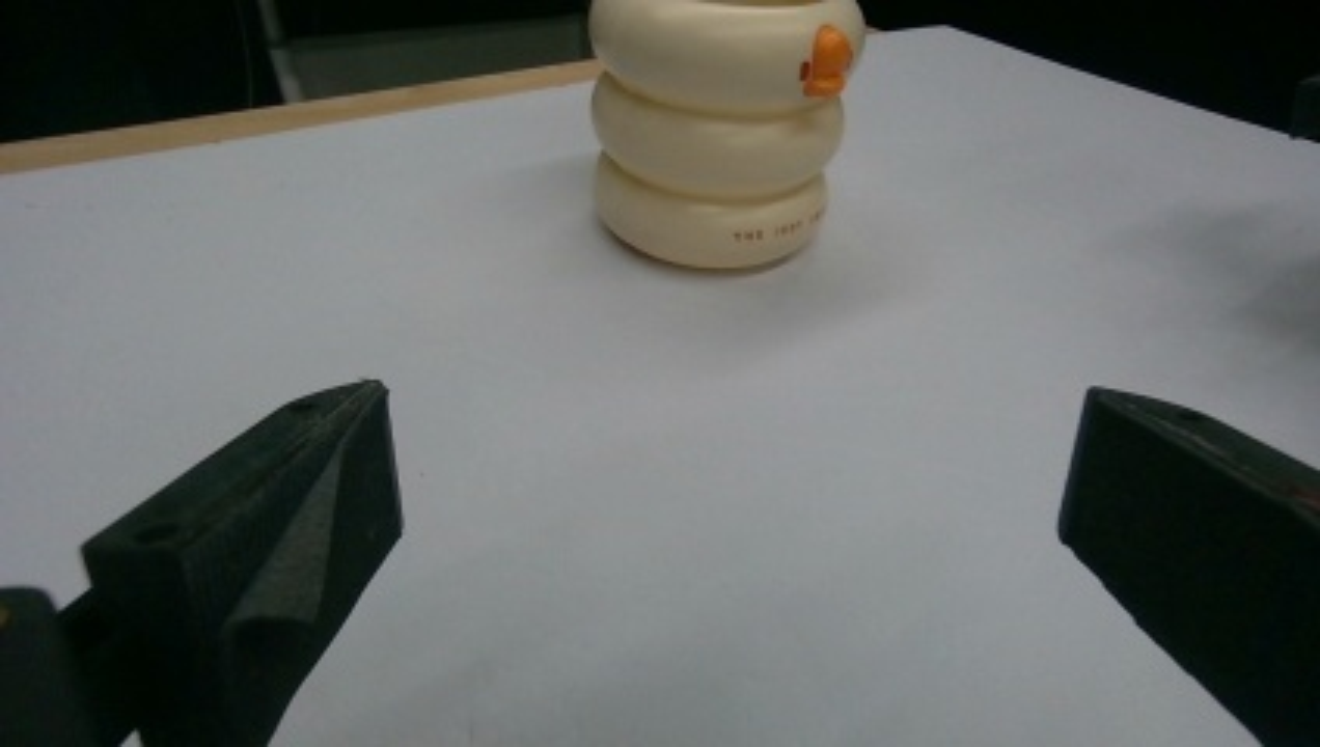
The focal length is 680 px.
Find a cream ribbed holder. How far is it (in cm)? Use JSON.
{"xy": [717, 110], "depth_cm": 23.5}
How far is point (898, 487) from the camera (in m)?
0.201
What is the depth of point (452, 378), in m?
0.225
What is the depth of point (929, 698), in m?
0.154
